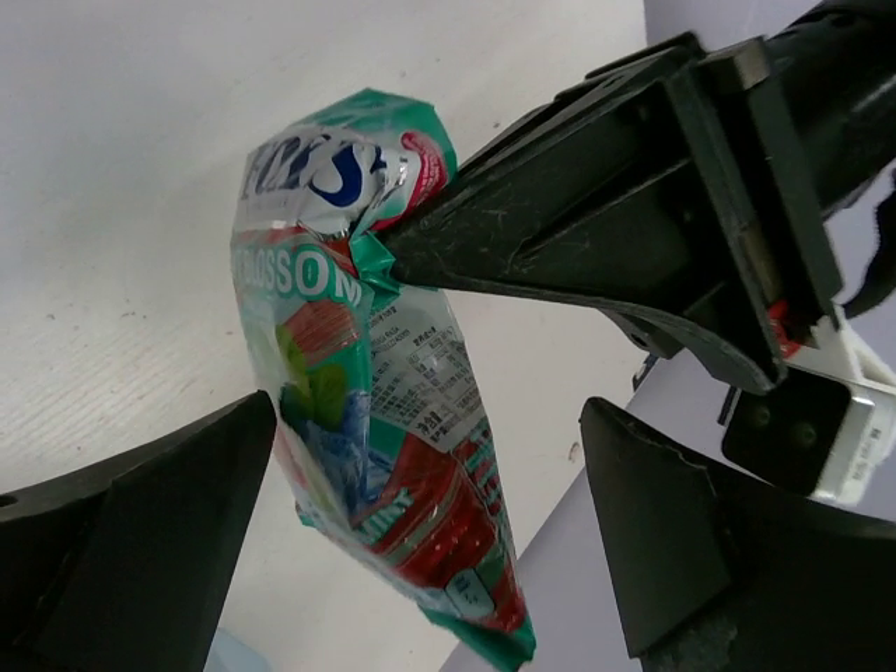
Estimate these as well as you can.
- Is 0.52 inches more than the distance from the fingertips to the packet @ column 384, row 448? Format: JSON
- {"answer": false}
